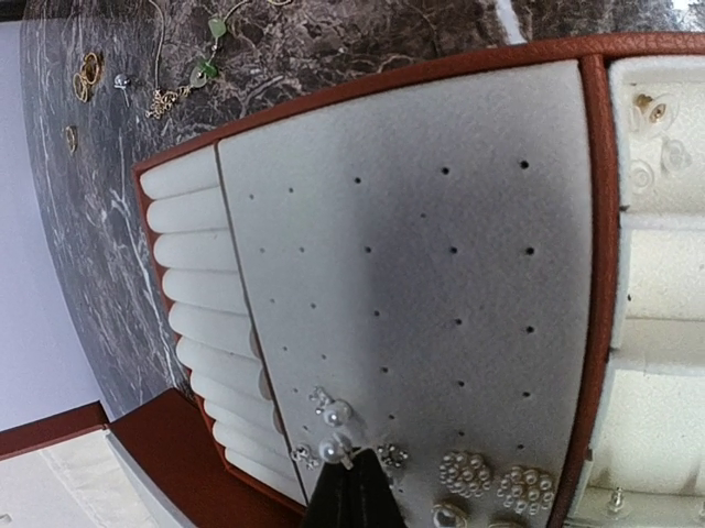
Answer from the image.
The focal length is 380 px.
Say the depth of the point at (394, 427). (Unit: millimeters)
approx. 89 mm
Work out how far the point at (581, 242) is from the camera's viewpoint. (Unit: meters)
approx. 0.052 m
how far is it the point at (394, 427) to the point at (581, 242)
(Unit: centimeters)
approx. 6.3 cm
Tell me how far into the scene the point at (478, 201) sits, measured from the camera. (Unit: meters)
approx. 0.061 m
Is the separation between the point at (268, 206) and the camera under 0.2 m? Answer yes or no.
yes
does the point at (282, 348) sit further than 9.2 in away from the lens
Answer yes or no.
no
